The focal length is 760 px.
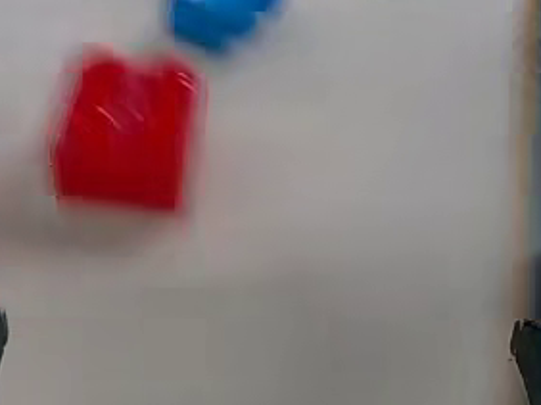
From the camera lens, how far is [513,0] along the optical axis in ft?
0.846

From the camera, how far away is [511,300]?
0.171m

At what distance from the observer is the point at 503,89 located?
0.226 metres

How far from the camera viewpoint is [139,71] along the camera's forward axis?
7.28 inches

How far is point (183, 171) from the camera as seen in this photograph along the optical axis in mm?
174

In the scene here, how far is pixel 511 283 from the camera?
0.574 ft

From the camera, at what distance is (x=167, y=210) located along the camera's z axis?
0.588 ft

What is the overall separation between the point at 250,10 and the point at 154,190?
78 mm

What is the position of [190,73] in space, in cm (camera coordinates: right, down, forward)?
(-1.9, -3.0, 18.4)

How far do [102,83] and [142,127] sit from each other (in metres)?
0.017

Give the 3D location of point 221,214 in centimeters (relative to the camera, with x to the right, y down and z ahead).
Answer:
(-1.2, 0.3, 18.2)

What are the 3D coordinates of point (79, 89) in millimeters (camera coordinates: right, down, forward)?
(-45, -26, 178)

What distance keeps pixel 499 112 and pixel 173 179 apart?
9.8 cm

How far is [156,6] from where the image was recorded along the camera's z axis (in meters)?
0.238

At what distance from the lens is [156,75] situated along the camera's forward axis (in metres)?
0.184
